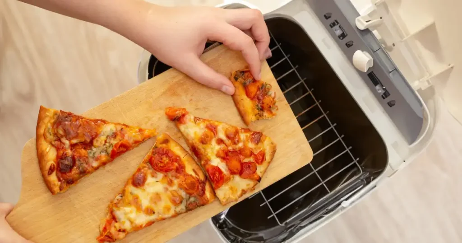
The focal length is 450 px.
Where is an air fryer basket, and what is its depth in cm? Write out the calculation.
Pixel: (325, 137)
Endpoints: (289, 237), (306, 34)
Span in pixels = √((306 − 289)² + (237 − 34)²) = 204 px
True span ≈ 23.5 cm
Distance = focal length × true span ÷ span in pixels = 450 × 23.5 ÷ 204 = 51.8 cm
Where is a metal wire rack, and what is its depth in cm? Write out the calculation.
Pixel: (310, 139)
Endpoints: (271, 34), (306, 207)
Span in pixels = √((306 − 271)² + (207 − 34)²) = 177 px
True span ≈ 20.6 cm
Distance = focal length × true span ÷ span in pixels = 450 × 20.6 ÷ 177 = 52.4 cm
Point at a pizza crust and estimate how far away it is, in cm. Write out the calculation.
Pixel: (46, 150)
Endpoints: (41, 105), (53, 194)
Span in pixels = √((53 − 41)² + (194 − 105)²) = 90 px
True span ≈ 9.1 cm
Distance = focal length × true span ÷ span in pixels = 450 × 9.1 ÷ 90 = 45.5 cm
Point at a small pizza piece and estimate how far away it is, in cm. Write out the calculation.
Pixel: (79, 146)
Endpoints: (37, 154), (155, 131)
Span in pixels = √((155 − 37)² + (154 − 131)²) = 120 px
True span ≈ 12.3 cm
Distance = focal length × true span ÷ span in pixels = 450 × 12.3 ÷ 120 = 46.1 cm
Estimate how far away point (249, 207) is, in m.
0.525
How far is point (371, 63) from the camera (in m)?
0.458
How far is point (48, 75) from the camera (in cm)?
58.9
